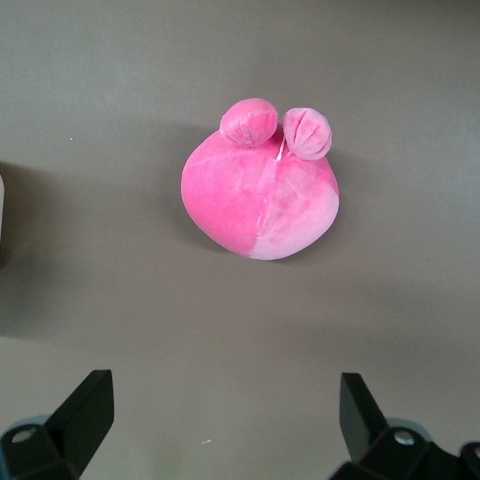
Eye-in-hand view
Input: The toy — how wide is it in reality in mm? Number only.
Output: 180
